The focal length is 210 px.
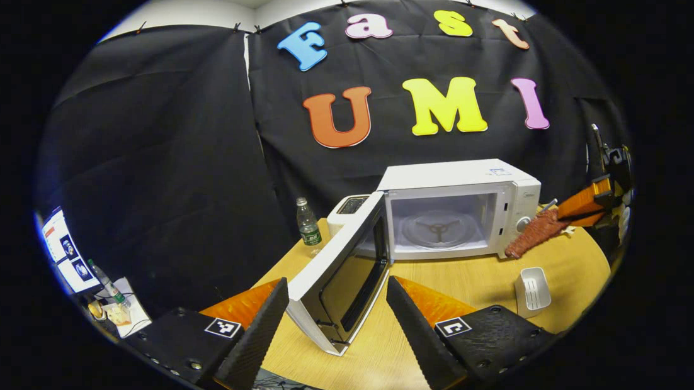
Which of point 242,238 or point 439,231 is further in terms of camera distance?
point 242,238

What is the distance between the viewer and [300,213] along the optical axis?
1.861 feet

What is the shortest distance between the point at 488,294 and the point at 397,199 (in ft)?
1.14

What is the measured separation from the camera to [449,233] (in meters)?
0.53

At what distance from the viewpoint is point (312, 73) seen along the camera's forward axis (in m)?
0.77

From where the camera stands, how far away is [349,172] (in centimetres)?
88.5

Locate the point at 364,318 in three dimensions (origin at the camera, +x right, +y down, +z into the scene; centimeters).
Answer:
(4.0, 29.8, 35.0)

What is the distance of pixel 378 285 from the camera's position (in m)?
0.42

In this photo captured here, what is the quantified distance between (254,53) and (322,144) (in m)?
0.72

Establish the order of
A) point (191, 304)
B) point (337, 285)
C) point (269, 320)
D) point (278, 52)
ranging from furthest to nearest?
point (278, 52) > point (191, 304) > point (337, 285) > point (269, 320)

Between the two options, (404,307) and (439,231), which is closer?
(404,307)

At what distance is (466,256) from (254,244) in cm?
86.8

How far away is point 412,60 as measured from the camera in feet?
2.17

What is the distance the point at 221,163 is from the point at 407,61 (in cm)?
95.4

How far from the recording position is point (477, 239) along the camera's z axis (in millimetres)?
468

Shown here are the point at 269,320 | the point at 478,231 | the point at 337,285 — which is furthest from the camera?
the point at 478,231

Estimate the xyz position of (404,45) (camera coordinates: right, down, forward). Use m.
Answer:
(0.268, -0.763, 0.636)

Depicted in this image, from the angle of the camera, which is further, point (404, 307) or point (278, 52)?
point (278, 52)

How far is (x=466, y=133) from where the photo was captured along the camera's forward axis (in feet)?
2.36

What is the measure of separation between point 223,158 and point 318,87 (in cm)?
55.9

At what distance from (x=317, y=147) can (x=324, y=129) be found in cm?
9.9

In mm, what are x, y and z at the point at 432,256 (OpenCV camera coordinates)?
(232, 190, 484)

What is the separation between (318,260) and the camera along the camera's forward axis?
24.1 cm
